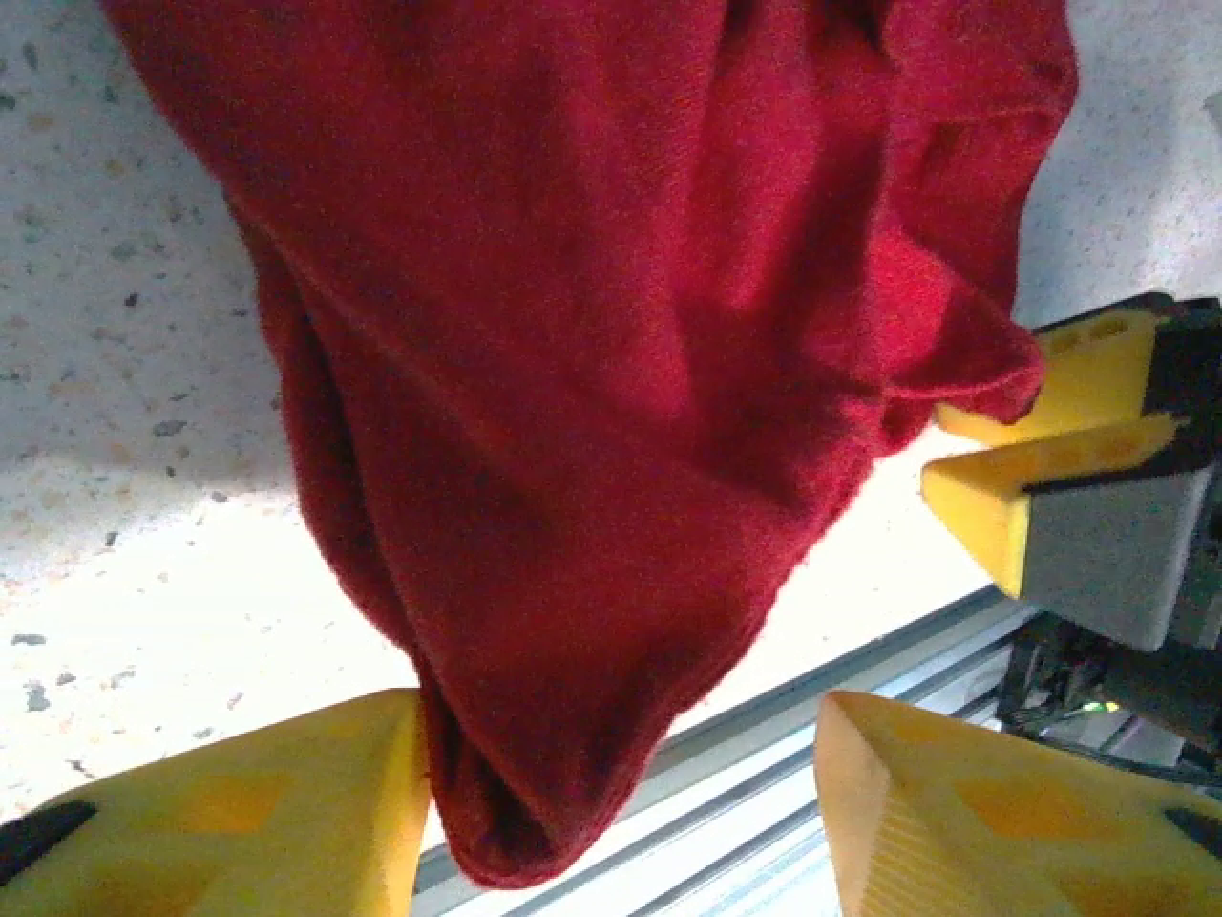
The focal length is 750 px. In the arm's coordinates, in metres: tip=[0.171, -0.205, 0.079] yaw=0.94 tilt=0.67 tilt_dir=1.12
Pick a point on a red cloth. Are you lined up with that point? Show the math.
Red cloth: at (745, 268)
Spot straight below the gripper: (607, 717)
Offset right in the picture ≈ 0.052 m
Offset up in the picture ≈ 0.051 m
Picture right, in the arm's axes = (cos(yaw), sin(yaw)) = (cos(0.94), sin(0.94)) = (0.590, 0.808)
Picture up, in the arm's axes = (-sin(yaw), cos(yaw)) = (-0.808, 0.590)
Move = offset right * picture right + offset up * picture up = 0.052 * (0.590, 0.808) + 0.051 * (-0.808, 0.590) = (-0.011, 0.072) m
Target = tip + move = (0.171, -0.205) + (-0.011, 0.072) = (0.160, -0.133) m
Length of the move = sqrt((-0.011)^2 + 0.072^2) = 0.073 m
Lined up (within 0.02 m)? 0.073 >= 0.02, so no
